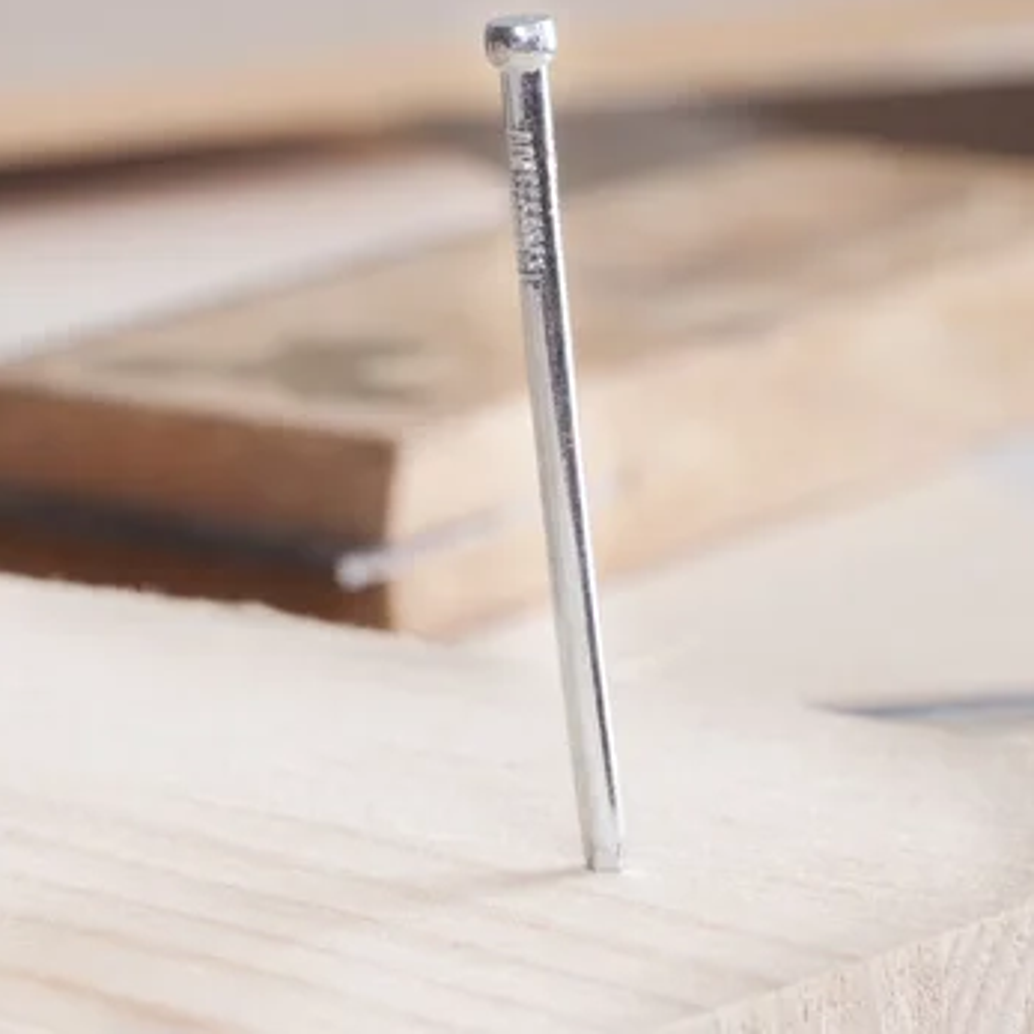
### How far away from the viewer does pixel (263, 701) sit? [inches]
Roughly 12.2 in.

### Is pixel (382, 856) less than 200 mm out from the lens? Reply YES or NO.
NO

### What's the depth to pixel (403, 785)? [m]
It's about 0.296 m away.

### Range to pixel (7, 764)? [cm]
Looks like 29.8 cm.

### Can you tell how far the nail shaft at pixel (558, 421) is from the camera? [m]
The nail shaft at pixel (558, 421) sits about 0.284 m away.

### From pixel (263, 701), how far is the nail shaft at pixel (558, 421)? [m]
Around 0.038 m, point to point.

